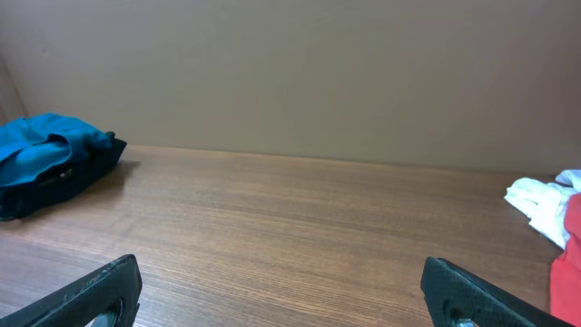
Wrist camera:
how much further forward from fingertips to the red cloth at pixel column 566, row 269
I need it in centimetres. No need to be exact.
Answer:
about 18 centimetres
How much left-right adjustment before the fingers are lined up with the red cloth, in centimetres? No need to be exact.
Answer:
right: 31 centimetres
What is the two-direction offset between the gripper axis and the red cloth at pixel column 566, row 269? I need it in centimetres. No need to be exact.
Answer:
right: 31 centimetres, then down: 17 centimetres
